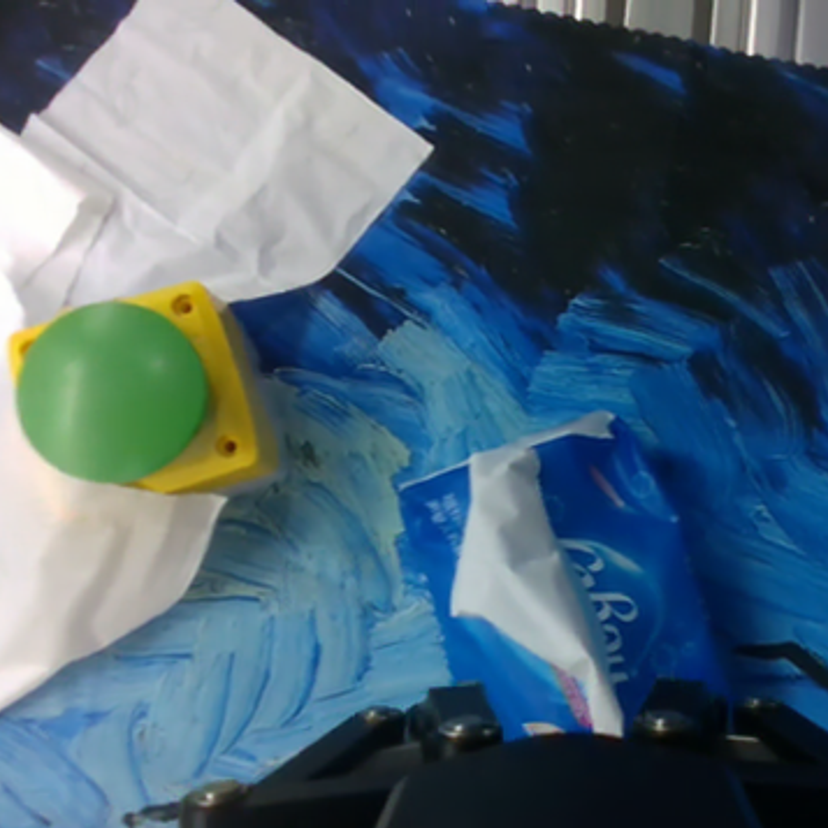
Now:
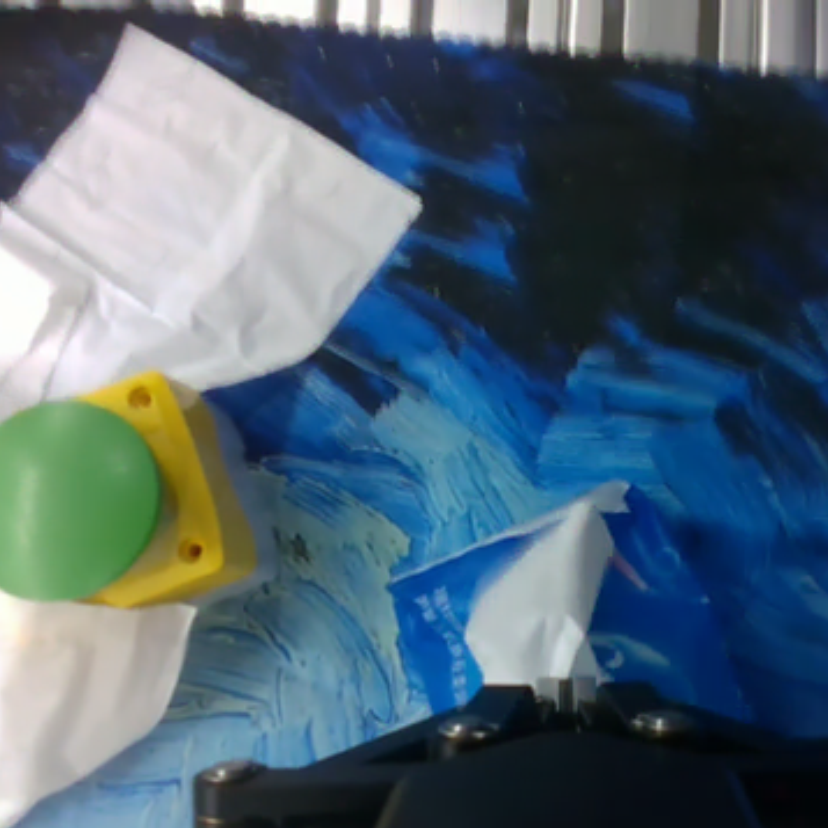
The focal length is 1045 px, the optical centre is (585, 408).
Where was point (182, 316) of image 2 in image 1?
[205, 233]
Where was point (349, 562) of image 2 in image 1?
[354, 468]
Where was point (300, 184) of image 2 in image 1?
[320, 120]
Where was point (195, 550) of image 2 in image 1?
[231, 446]
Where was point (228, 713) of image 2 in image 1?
[239, 596]
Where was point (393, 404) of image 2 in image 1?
[398, 329]
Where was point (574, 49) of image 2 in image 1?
[580, 15]
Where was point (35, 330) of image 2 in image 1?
[62, 234]
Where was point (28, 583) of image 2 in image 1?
[77, 465]
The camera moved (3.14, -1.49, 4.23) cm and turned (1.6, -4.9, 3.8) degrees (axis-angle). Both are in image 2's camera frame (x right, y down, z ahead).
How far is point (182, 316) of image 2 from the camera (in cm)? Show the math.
Match in image 1: (205, 233)
Lens distortion: small
Without the rotation = (205, 233) rotated by (-1.6, 4.9, -3.8) degrees = (295, 289)
Parallax in x = 295 − 182 = 113 px
Pixels from centre = 295 − 585 = -290 px
Depth = (focal length × move right − pixels from centre × move ahead) ÷ parallax = (1045 × 3.14 − (-290) × 4.23) ÷ 113 = (3281.3 − (-1226.7)) ÷ 113 = 4508 ÷ 113 = 39.9 cm
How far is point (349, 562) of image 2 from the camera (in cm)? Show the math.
Match in image 1: (354, 468)
Lens distortion: small
Without the rotation = (354, 468) rotated by (-1.6, 4.9, -3.8) degrees = (451, 508)
Parallax in x = 451 − 349 = 102 px
Pixels from centre = 451 − 585 = -134 px
Depth = (focal length × move right − pixels from centre × move ahead) ÷ parallax = (1045 × 3.14 − (-134) × 4.23) ÷ 102 = (3281.3 − (-566.82)) ÷ 102 = 3848.12 ÷ 102 = 37.7 cm
